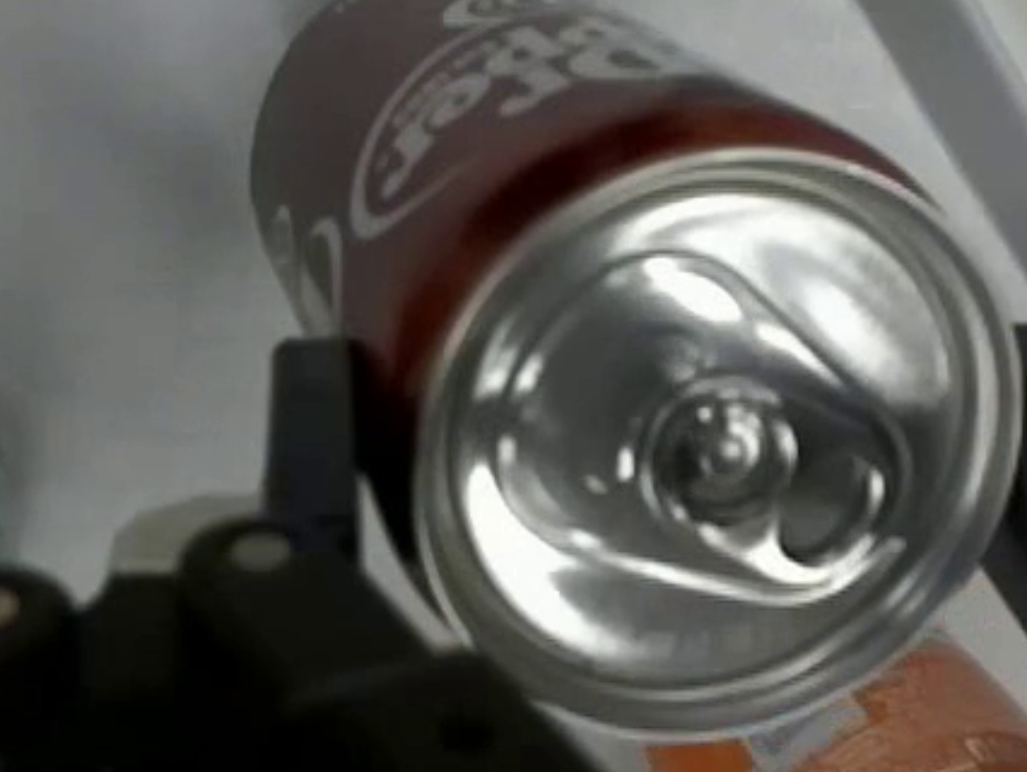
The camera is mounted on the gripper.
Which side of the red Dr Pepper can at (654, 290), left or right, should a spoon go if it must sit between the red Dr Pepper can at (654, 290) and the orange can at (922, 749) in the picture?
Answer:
right
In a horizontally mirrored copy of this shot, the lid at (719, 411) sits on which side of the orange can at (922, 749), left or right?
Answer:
right
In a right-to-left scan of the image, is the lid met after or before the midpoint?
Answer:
before
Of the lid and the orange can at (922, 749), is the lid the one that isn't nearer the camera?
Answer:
no
